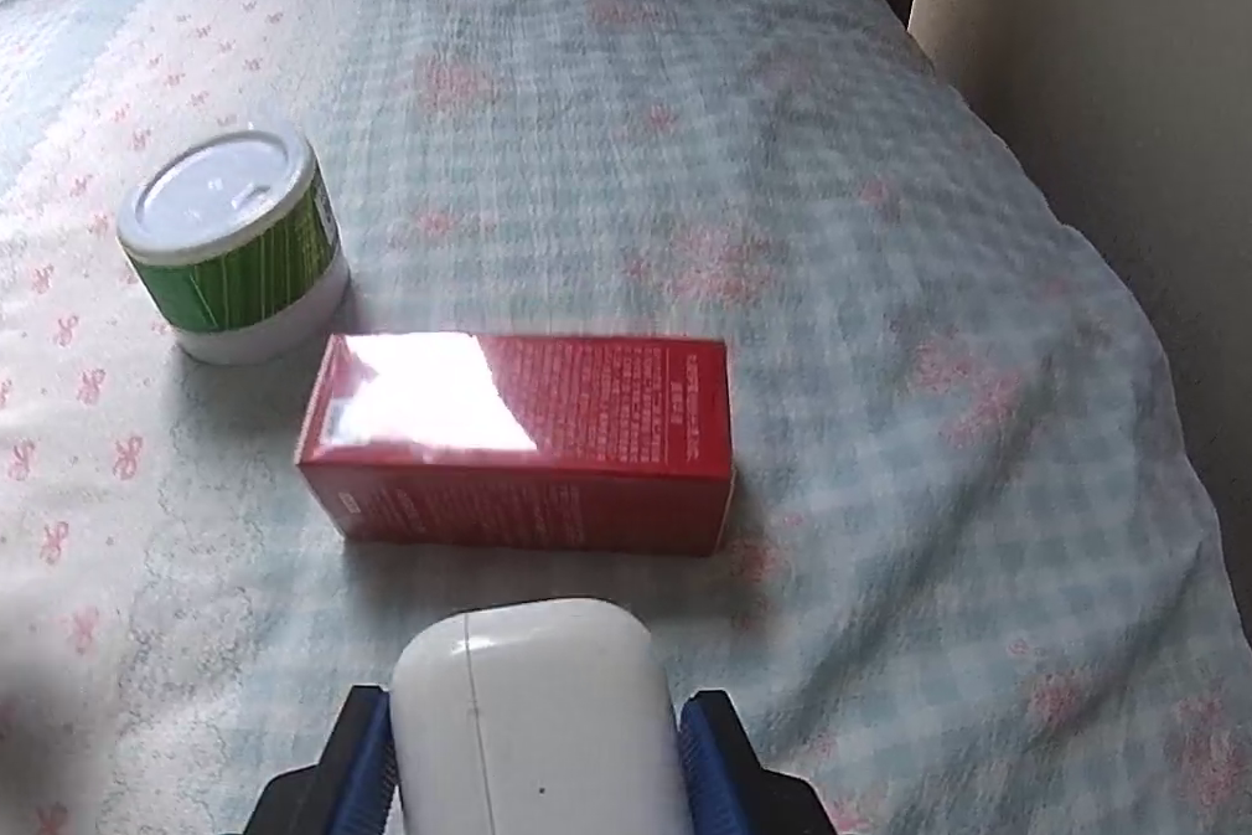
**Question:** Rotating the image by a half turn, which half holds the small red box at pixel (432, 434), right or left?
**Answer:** Right.

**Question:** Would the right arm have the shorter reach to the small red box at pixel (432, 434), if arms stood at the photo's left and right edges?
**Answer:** No.

